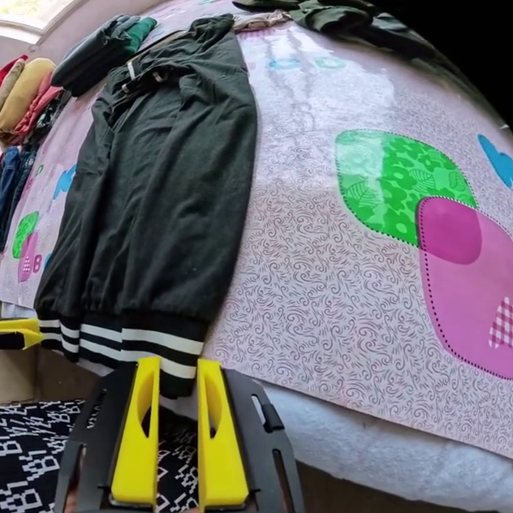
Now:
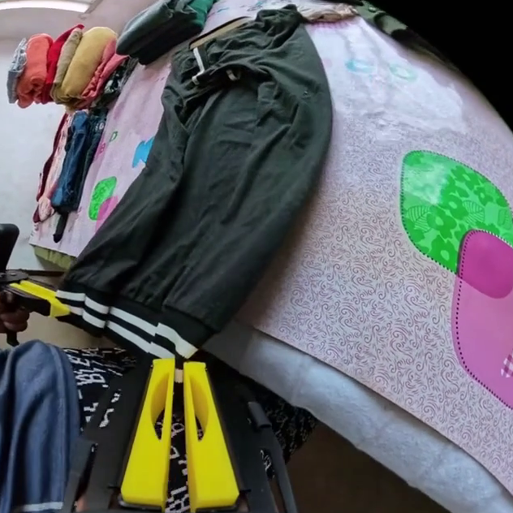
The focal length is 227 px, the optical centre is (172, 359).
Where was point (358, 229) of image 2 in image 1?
[293, 219]
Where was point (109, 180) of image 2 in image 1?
[32, 215]
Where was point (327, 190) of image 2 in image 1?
[252, 184]
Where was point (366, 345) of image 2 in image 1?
[327, 353]
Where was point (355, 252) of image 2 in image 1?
[294, 245]
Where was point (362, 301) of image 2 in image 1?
[312, 300]
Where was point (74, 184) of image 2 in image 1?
[0, 223]
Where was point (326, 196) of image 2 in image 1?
[252, 191]
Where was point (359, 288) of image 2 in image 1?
[306, 286]
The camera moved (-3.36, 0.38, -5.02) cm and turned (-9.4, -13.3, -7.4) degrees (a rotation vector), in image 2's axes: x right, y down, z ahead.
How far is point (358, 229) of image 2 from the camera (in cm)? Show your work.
Match in image 1: (293, 219)
Lens distortion: too large to triangulate
Depth ≈ 15.6 cm
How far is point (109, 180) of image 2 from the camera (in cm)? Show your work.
Match in image 1: (32, 215)
Lens distortion: too large to triangulate
Depth ≈ 53.6 cm
